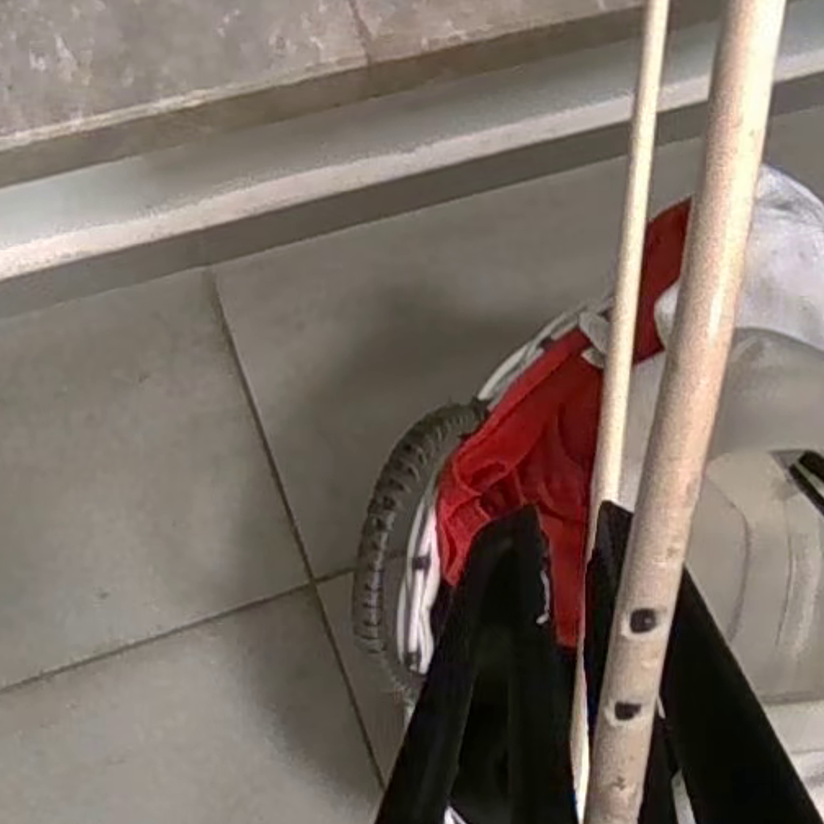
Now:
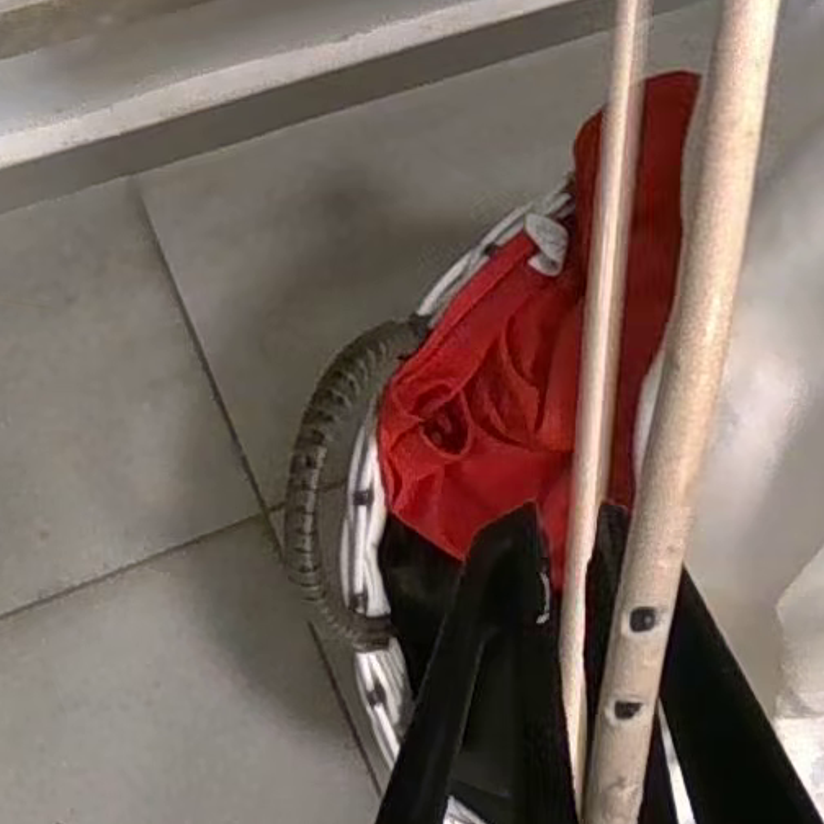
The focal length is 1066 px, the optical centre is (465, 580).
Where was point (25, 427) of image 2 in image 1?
[94, 493]
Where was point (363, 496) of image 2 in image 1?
[421, 561]
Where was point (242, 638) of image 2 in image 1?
[285, 702]
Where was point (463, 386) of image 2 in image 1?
[516, 465]
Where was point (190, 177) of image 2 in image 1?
[261, 269]
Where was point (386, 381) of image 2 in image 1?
[448, 457]
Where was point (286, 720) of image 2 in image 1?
[323, 783]
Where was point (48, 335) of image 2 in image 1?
[121, 409]
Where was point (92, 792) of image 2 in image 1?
out of view
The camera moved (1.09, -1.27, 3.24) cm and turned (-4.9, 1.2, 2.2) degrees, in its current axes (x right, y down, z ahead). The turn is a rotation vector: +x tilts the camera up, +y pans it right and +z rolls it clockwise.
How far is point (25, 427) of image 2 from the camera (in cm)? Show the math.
Same point in image 1: (94, 493)
Lens distortion: small
With the camera's turn undone = (94, 493) rotated by (4.9, -1.2, -2.2) degrees = (60, 414)
Shift in x = 60 - 25 = 35 px
Pixels from centre = 60 - 465 = -405 px
Depth = (focal length · move right - pixels from centre · move ahead) / shift = (1066 · 1.09 - (-405) · 3.24) / 35 = (1161.94 - (-1312.2)) / 35 = 2474.14 / 35 = 70.7 cm
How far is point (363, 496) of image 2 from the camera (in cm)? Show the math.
Same point in image 1: (421, 561)
Lens distortion: small
With the camera's turn undone = (421, 561) rotated by (4.9, -1.2, -2.2) degrees = (396, 472)
Shift in x = 396 - 363 = 33 px
Pixels from centre = 396 - 465 = -69 px
Depth = (focal length · move right - pixels from centre · move ahead) / shift = (1066 · 1.09 - (-69) · 3.24) / 33 = (1161.94 - (-223.56)) / 33 = 1385.5 / 33 = 42.0 cm
